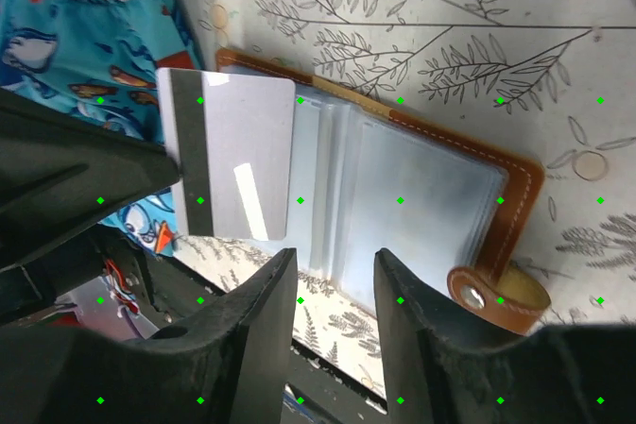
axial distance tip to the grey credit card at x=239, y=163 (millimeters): 50
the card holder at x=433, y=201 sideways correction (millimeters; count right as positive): +36
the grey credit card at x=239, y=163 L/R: left
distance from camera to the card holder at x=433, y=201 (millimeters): 151
